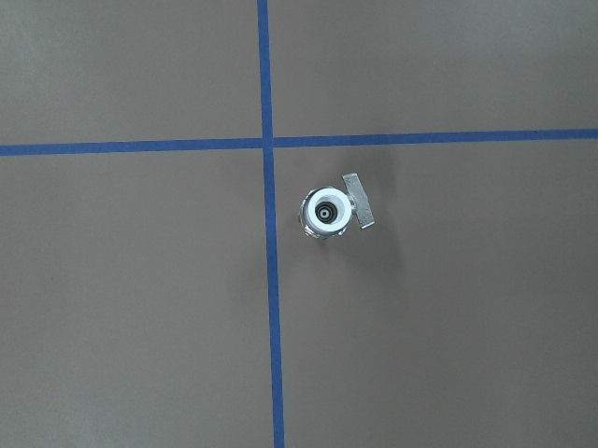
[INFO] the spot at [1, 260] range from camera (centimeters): 40.7
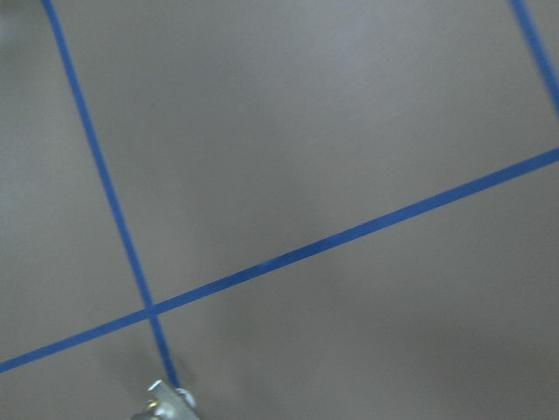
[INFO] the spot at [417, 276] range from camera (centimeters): 34.1
